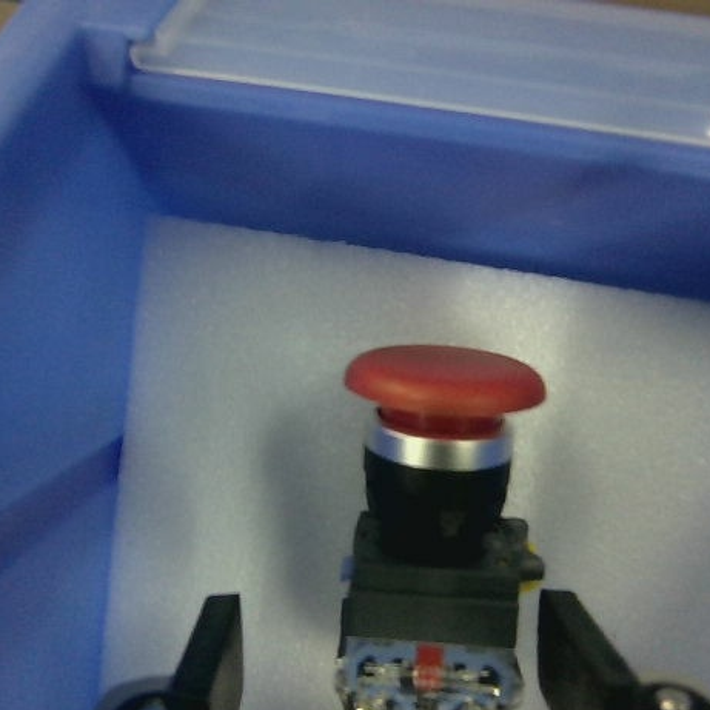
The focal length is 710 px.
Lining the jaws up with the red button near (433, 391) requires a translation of 0.01m to the right and 0.06m up.
